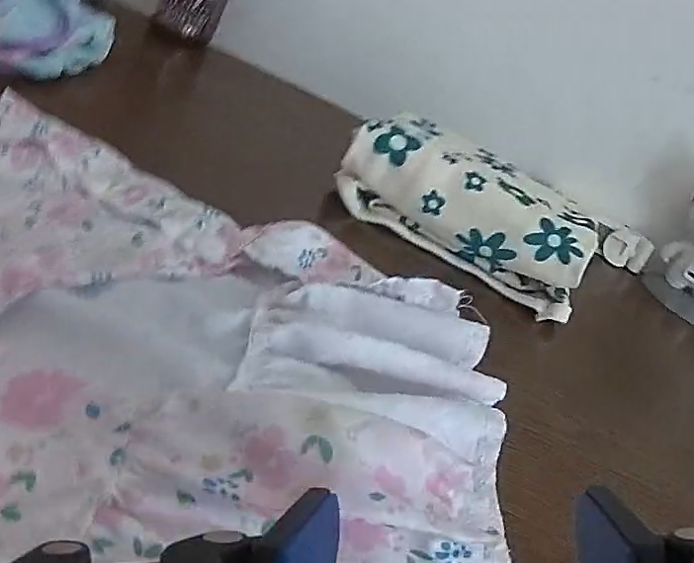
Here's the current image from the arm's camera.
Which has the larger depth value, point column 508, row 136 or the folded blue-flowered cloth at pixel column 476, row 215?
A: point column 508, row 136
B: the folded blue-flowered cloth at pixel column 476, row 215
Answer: A
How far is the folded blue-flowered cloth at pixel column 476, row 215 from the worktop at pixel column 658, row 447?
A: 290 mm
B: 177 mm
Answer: B
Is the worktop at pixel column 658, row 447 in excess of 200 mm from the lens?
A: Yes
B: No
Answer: A
